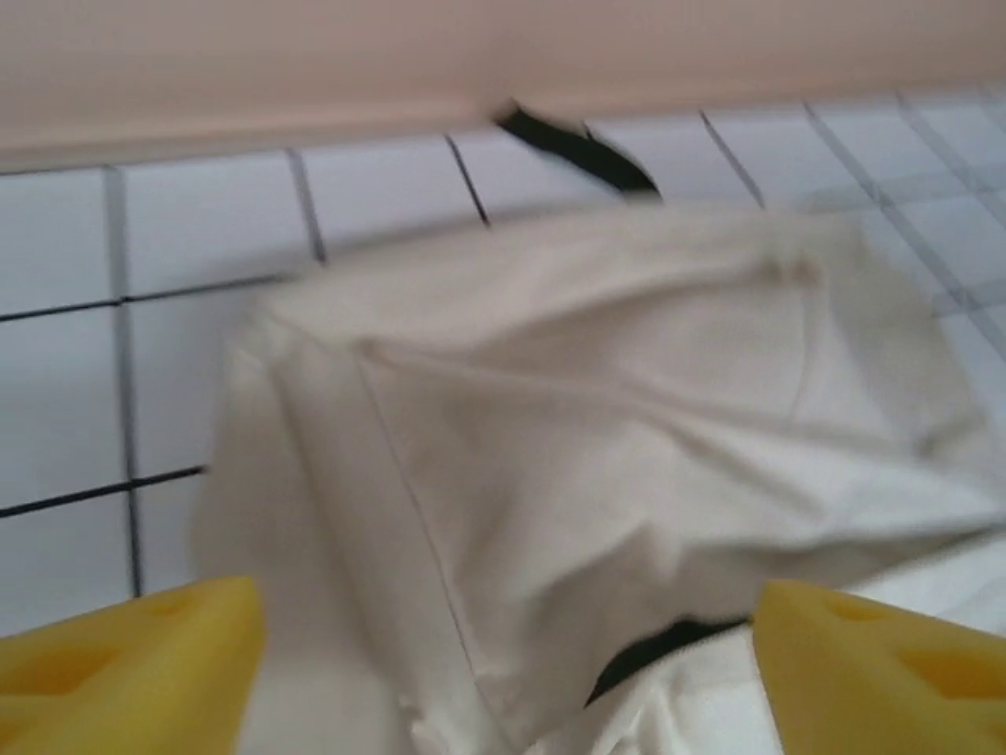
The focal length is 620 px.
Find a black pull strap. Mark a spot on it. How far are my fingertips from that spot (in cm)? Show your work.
Where the fingertips would meet: at (509, 607), depth ≈ 9.4 cm
Black pull strap: at (588, 153), depth ≈ 41.8 cm
Ahead = object depth − fingertip depth = 41.8 − 9.4 = 32.4 cm
Right of the fingertips ≈ 5.8 cm
Down from the fingertips ≈ -18.8 cm
Total distance = √(ahead² + right² + down²) = √(32.4² + 5.8² + (-18.8)²) = 37.9 cm
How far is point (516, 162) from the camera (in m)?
0.405
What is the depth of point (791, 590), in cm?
8.6
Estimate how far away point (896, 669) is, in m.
0.066
